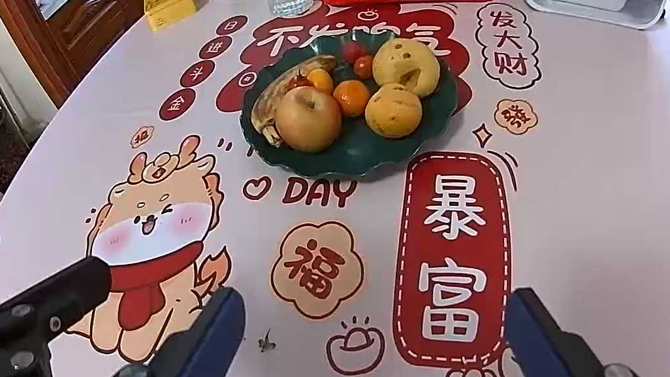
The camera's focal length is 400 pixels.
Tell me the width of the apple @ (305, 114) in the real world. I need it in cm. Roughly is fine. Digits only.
7
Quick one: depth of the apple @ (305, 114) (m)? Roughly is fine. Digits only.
0.37
